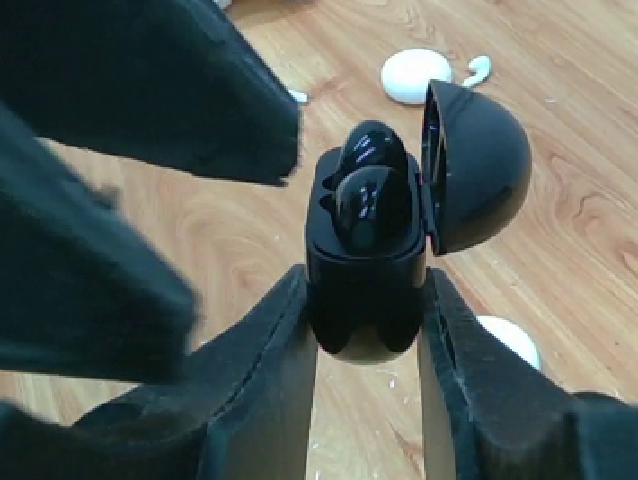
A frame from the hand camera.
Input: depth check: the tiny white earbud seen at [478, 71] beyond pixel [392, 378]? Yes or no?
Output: yes
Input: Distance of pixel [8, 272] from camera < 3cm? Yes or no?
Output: no
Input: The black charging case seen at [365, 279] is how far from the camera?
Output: 11.2cm
